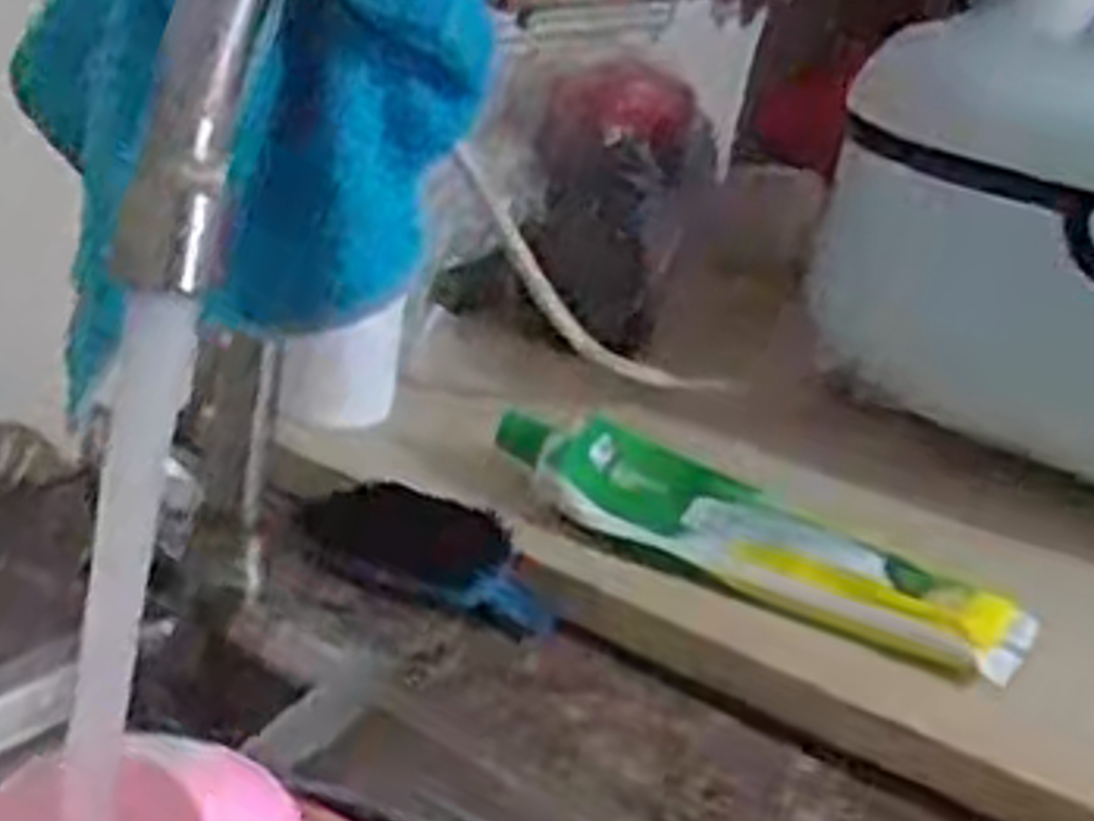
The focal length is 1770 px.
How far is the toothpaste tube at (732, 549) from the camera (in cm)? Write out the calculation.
Edges: (498, 428), (1022, 666)
Physical span: about 20.4 cm
Span in pixels = sqrt((1022 - 498)^2 + (666 - 428)^2) = 576 px
Distance = focal length * physical span / span in pixels = 1770 * 20.4 / 576 = 62.7 cm
